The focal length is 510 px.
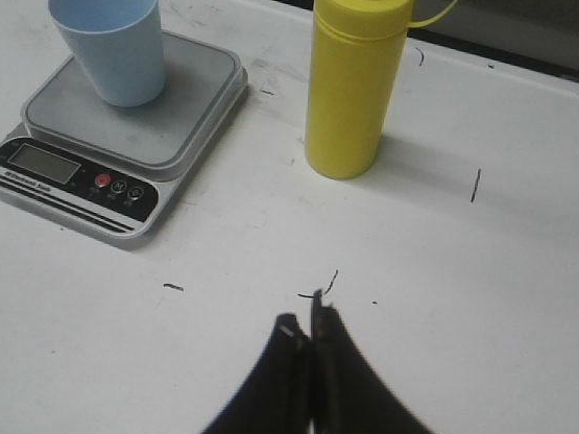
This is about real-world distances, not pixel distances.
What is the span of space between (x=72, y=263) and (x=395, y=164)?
27.8 cm

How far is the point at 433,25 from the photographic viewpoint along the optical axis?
21.09 inches

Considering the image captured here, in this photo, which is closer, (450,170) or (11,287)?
(11,287)

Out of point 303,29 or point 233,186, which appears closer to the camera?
point 233,186

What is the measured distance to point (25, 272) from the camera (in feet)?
1.265

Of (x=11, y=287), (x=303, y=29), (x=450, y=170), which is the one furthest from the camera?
(x=303, y=29)

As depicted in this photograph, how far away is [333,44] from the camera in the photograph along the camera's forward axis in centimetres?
32.9

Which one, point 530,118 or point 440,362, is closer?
point 440,362

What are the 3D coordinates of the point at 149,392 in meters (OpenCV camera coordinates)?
(-0.092, 0.116, 0.344)

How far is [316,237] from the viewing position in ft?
1.351

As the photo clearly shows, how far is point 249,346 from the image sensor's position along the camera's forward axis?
36.3cm

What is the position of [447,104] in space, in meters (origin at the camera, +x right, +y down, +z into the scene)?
(0.153, -0.109, 0.496)

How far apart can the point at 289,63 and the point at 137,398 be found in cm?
34.1

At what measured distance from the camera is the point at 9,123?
0.462 meters

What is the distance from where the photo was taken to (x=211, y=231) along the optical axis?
410 millimetres

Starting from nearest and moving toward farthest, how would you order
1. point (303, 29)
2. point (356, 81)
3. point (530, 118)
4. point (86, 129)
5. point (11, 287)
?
point (356, 81) → point (11, 287) → point (86, 129) → point (530, 118) → point (303, 29)

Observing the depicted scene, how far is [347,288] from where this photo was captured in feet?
1.279

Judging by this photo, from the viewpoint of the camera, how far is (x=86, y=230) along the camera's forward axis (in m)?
0.403

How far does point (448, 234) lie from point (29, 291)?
1.056 feet

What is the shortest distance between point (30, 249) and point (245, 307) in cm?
16.9

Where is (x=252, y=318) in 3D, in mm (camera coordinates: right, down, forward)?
(-26, 74, 374)

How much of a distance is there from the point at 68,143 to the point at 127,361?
178 millimetres

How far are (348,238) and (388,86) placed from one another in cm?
12.3
